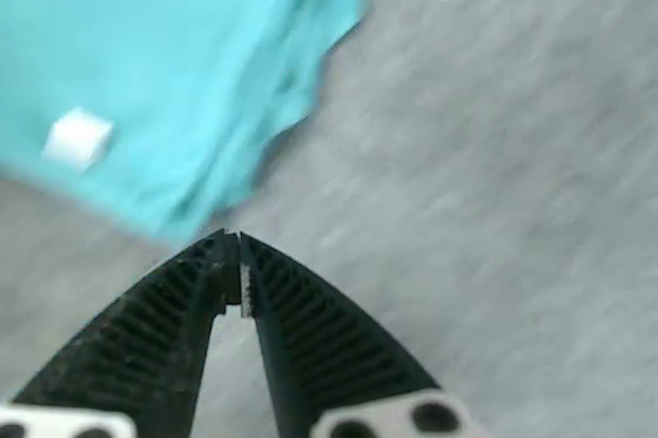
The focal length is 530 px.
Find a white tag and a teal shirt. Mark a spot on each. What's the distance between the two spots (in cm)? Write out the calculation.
White tag: pixel (78, 137), depth ≈ 21.6 cm
Teal shirt: pixel (118, 27), depth ≈ 20.6 cm
Offset in the image plane ≈ 4.6 cm
Depth offset = 21.6 - 20.6 = 1.0 cm
Distance = √(offset in the image plane² + depth offset²) = √(4.6² + 1.0²) = 4.7 cm
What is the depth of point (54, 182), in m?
0.22
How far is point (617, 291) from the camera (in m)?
0.26
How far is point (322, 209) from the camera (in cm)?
23.4
